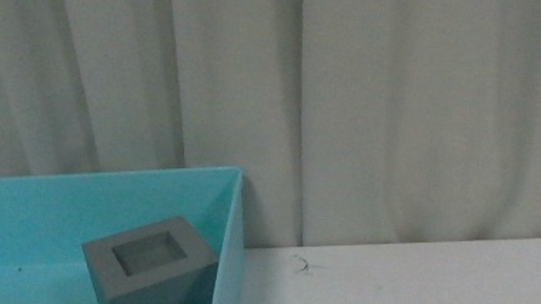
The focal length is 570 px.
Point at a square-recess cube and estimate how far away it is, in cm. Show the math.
Position in the image: (152, 271)
Opposite edges: (95, 294), (218, 260)
Size in pixels = sqrt((218 - 95)^2 + (294 - 260)^2) = 128 px
Physical size ≈ 9.7 cm
Distance from the camera = focal length * physical size / size in pixels = 570 * 9.7 / 128 = 43.2 cm
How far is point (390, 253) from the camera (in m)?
0.606
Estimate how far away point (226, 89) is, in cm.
51.6
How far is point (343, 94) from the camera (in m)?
0.517
